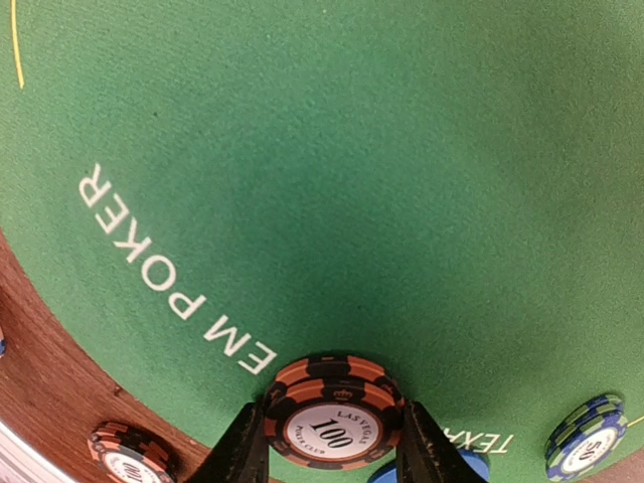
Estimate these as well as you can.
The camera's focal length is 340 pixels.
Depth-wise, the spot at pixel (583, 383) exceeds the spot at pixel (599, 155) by 2.3 cm.
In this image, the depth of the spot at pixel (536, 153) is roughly 6.9 cm.
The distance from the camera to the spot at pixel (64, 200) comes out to 7.5 cm.
